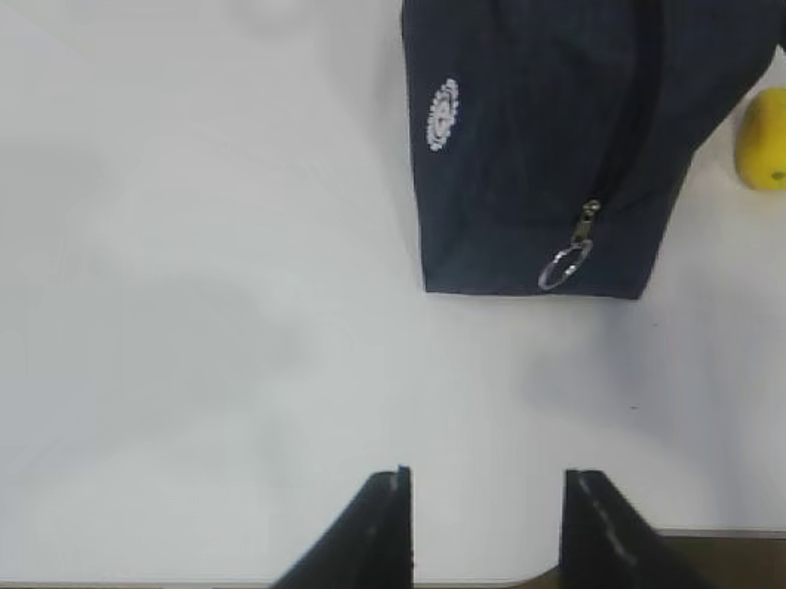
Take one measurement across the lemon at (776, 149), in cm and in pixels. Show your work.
Real span: about 6.6 cm
Endpoints: (776, 86), (776, 190)
Apparent span = 190 - 86 = 104 px
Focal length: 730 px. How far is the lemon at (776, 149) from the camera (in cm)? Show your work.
Depth = focal length * real span / apparent span = 730 * 6.6 / 104 = 46.3 cm
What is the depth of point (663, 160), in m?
0.339
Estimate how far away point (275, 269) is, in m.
0.431
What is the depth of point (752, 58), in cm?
30.2
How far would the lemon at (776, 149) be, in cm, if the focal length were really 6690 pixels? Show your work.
Depth = focal length * real span / apparent span = 6690 * 6.6 / 104 = 424.6 cm
